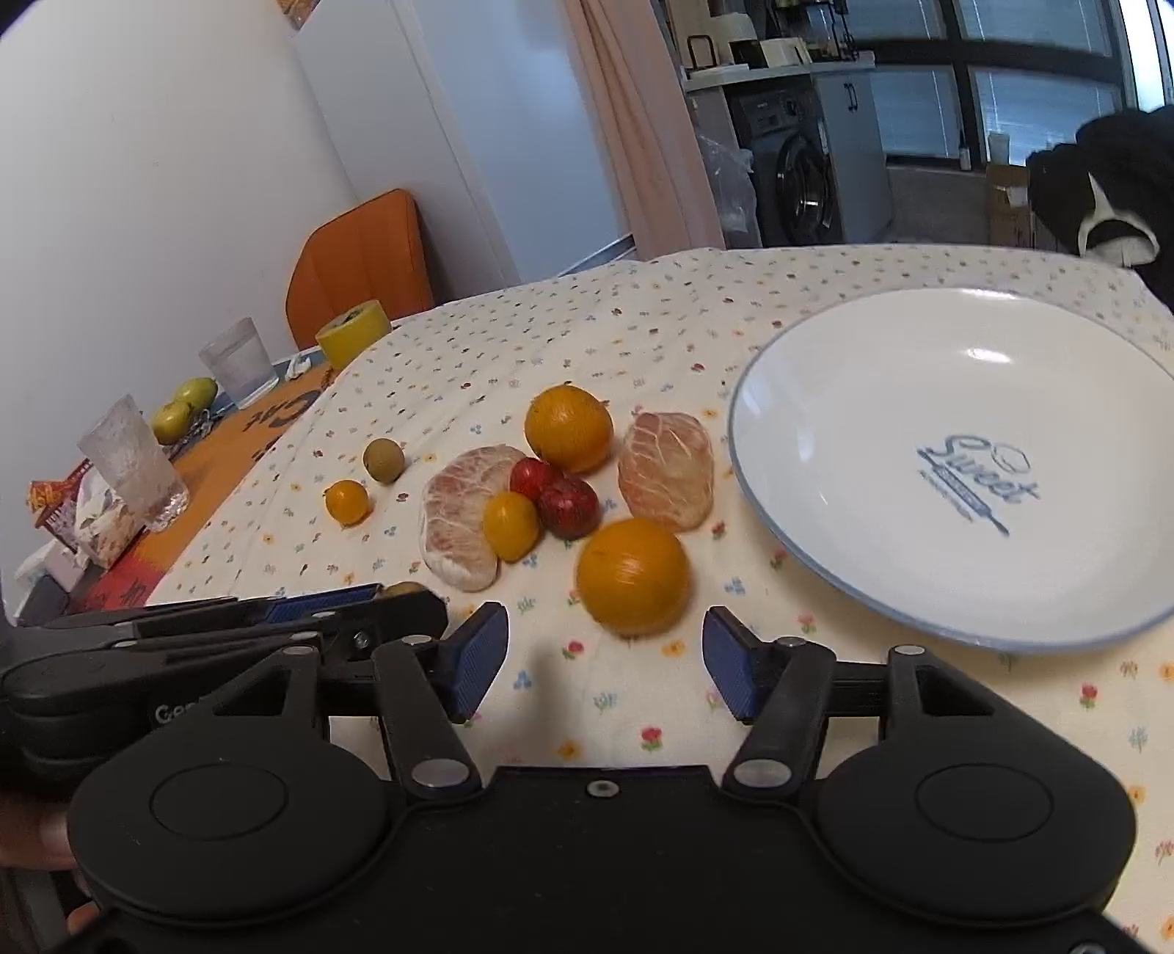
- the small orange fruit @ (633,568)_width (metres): 0.038
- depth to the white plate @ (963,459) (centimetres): 18.9
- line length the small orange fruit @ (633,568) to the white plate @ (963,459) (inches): 5.6
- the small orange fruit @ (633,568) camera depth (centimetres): 17.3
